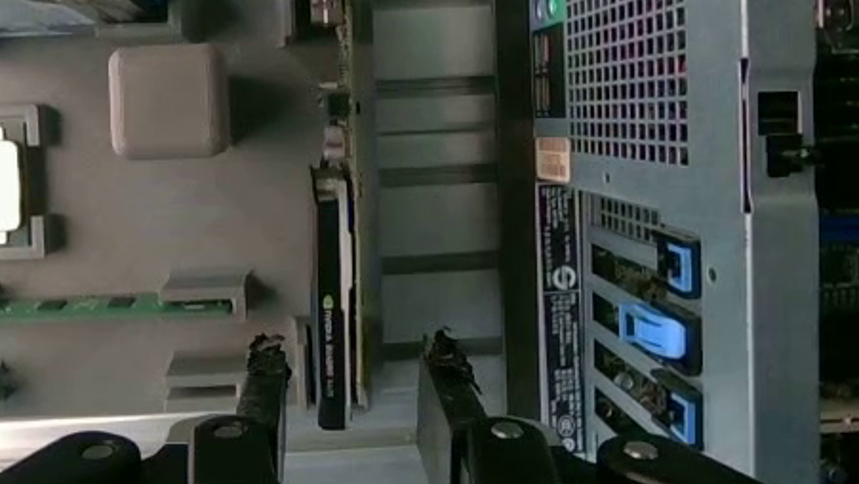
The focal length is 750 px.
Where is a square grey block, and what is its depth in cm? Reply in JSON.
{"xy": [166, 88], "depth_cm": 18.9}
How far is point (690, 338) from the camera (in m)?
0.195
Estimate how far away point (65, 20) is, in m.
0.277
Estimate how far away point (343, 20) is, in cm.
25.2
